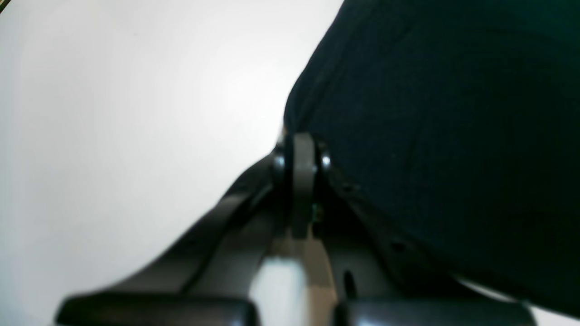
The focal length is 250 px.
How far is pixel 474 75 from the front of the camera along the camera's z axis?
167 mm

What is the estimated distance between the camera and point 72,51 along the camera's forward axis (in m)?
0.155

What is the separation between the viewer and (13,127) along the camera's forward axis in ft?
0.469

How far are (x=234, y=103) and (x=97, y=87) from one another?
8.5 cm

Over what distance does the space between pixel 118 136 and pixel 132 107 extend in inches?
0.73

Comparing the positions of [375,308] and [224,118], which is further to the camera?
[224,118]

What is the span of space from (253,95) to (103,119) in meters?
0.091

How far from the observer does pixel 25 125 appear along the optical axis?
5.65 inches

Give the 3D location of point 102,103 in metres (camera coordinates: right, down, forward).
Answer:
(-0.117, -0.038, 0.148)

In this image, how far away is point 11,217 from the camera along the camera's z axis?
5.17 inches

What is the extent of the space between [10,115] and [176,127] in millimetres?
102

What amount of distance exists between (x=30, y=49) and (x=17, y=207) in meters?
0.101

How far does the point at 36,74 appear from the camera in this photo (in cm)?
15.0

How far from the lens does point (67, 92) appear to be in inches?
5.86

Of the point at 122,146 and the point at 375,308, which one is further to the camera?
the point at 122,146

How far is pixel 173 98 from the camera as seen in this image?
0.150 metres

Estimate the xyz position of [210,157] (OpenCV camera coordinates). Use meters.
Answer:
(-0.049, -0.005, 0.143)

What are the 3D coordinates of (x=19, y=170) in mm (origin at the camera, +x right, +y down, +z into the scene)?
(-158, 3, 138)

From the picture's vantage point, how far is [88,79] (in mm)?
151

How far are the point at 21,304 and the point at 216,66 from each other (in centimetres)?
16.5
